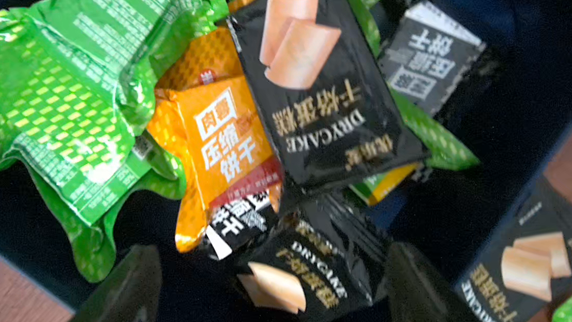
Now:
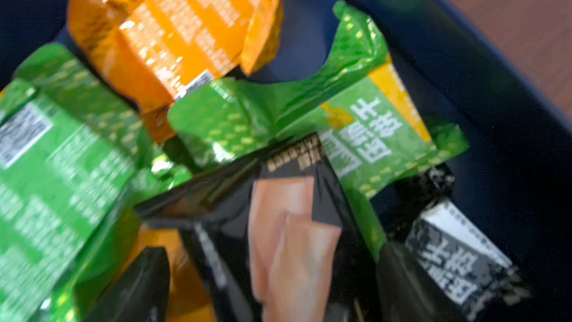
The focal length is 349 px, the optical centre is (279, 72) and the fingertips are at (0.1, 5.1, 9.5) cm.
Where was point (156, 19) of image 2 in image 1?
out of view
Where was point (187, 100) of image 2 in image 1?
out of view
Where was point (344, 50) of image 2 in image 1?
out of view
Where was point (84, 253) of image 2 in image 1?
[154, 35]
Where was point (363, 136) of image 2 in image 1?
out of view
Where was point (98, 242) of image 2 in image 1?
[163, 31]
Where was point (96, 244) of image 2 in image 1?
[162, 32]
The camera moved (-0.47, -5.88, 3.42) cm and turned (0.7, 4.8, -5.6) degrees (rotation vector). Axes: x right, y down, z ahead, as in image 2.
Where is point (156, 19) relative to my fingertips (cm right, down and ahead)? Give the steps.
In image 1: out of view, so can't triangulate
Estimated depth ≈ 10.3 cm
Right of the camera ≈ -3.6 cm
Down from the camera ≈ -1.4 cm
Offset = (right, down, depth) − fingertips = (-3.6, -1.4, 10.3) − (0.1, 5.1, 9.5) = (-3.7, -6.5, 0.8) cm
Would the fingertips close on that exact spot? no
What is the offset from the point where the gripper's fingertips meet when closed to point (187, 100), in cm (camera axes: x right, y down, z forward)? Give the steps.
In image 1: out of view, so can't triangulate
Estimated depth ≈ 10.1 cm
Right of the camera = (x − centre x) × depth ÷ focal length = (187 − 279) × 10.1 ÷ 349 = -2.7 cm
Down from the camera = (y − centre y) × depth ÷ focal length = (100 − 72) × 10.1 ÷ 349 = 0.8 cm
Offset = (right, down, depth) − fingertips = (-2.7, 0.8, 10.1) − (0.1, 5.1, 9.5) = (-2.8, -4.3, 0.6) cm
Would the fingertips close on that exact spot? no
